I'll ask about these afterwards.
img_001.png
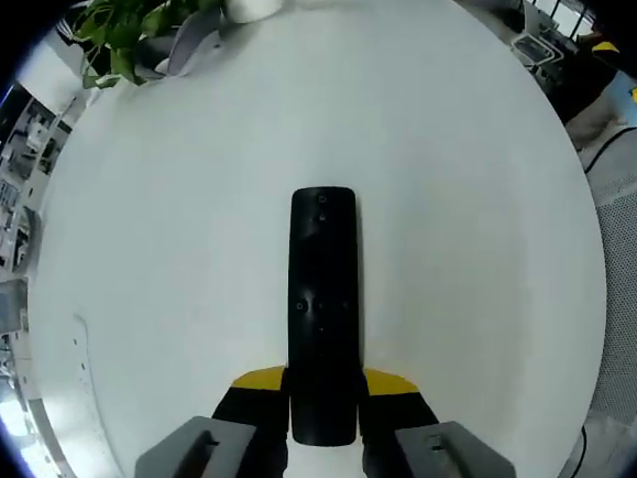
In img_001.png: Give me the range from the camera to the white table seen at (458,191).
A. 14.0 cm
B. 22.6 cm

A. 14.0 cm

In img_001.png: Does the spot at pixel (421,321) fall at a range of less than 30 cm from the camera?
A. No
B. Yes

B. Yes

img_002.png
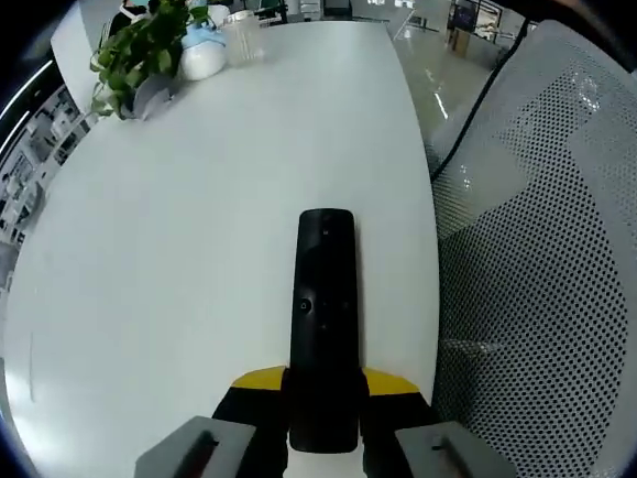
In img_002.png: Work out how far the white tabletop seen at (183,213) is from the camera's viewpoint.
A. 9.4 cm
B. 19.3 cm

B. 19.3 cm

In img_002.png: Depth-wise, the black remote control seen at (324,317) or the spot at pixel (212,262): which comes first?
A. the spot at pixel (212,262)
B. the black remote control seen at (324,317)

B. the black remote control seen at (324,317)

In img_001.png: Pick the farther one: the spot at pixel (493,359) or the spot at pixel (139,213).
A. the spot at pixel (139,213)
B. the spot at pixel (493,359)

A. the spot at pixel (139,213)

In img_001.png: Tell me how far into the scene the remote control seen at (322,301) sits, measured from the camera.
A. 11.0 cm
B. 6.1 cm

A. 11.0 cm

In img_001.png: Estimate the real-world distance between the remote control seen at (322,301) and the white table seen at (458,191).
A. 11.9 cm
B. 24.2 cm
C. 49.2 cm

A. 11.9 cm

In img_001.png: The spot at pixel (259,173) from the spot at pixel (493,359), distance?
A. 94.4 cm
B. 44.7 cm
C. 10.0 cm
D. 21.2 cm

D. 21.2 cm

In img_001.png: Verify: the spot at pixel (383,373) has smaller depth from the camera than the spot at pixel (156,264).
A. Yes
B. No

A. Yes

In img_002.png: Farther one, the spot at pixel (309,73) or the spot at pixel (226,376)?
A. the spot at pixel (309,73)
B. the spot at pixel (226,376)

A. the spot at pixel (309,73)

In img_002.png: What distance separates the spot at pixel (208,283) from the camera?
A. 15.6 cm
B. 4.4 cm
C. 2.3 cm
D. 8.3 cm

A. 15.6 cm

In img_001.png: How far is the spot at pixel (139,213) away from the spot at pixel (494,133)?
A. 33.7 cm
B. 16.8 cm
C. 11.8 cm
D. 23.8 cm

A. 33.7 cm

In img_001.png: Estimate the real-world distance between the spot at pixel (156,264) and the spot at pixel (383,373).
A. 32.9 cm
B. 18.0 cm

B. 18.0 cm

